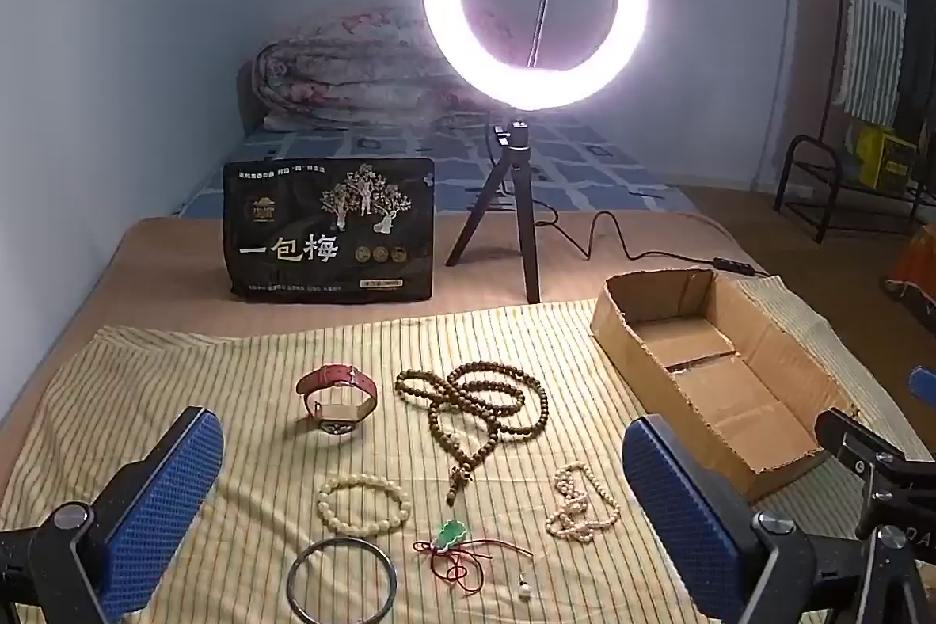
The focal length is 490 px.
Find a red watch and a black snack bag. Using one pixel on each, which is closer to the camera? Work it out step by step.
Red watch: at (338, 418), depth: about 38.3 cm
Black snack bag: at (307, 229), depth: about 52.6 cm
Comparison: 38.3 < 52.6
Closer to the camera: red watch
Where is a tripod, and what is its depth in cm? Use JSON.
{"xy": [515, 139], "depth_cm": 51.0}
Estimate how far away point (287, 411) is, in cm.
39.1
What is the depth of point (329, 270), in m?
0.53
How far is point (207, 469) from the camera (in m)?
0.10
